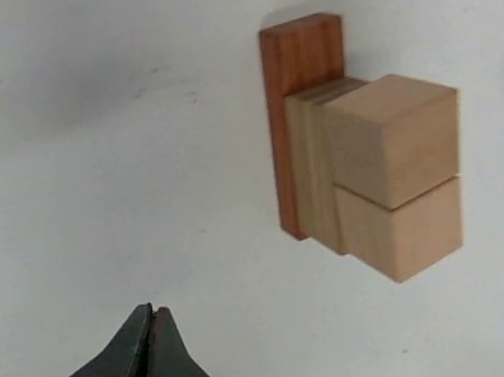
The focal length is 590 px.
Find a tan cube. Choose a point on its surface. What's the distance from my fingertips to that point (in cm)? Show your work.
Where the fingertips would meet: pixel (150, 316), depth ≈ 14.9 cm
Tan cube: pixel (403, 242), depth ≈ 19.5 cm
Ahead = object depth - fingertip depth = 19.5 - 14.9 = 4.6 cm
Right of the fingertips ≈ 8.2 cm
Down from the fingertips ≈ -1.9 cm
Total distance = √(ahead² + right² + down²) = √(4.6² + 8.2² + (-1.9)²) = 9.6 cm
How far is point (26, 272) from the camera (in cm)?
22.6
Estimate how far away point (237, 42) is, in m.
0.224
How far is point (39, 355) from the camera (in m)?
0.243
